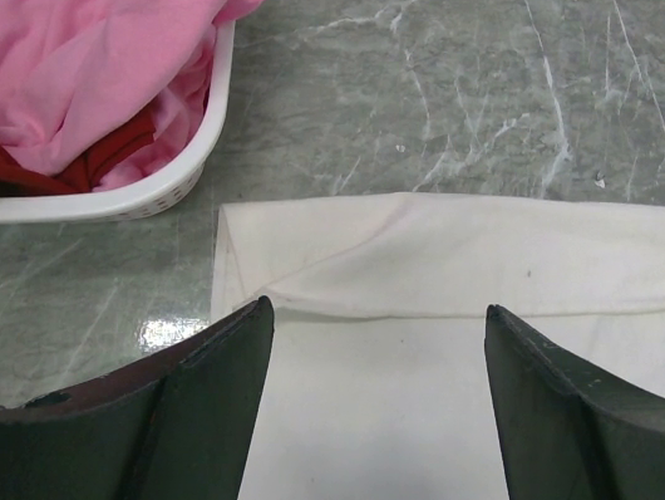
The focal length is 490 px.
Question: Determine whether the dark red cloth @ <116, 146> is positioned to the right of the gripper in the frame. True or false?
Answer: false

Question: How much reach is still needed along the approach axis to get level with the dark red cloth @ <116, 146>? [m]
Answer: Looks like 0.120 m.

